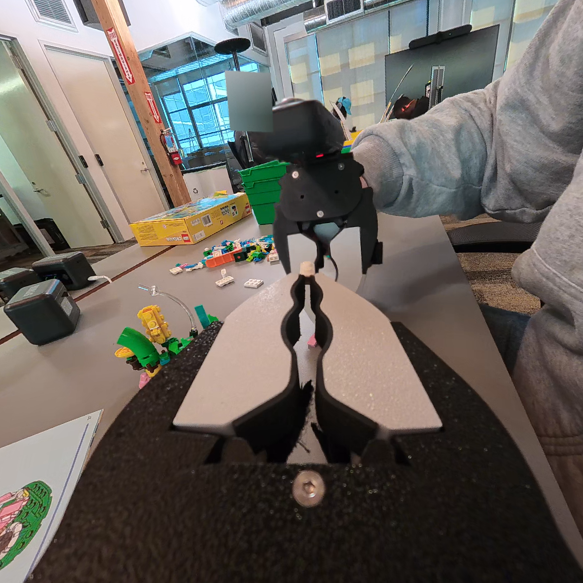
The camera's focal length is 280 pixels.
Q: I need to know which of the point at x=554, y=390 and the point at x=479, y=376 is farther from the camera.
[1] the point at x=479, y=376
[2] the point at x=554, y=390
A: [2] the point at x=554, y=390
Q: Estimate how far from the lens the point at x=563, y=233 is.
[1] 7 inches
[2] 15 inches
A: [1] 7 inches
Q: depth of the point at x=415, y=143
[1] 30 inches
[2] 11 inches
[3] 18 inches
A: [2] 11 inches
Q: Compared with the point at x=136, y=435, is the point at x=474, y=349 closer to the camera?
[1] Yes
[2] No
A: [2] No
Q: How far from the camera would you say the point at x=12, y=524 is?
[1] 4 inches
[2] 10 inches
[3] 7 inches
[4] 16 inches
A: [3] 7 inches
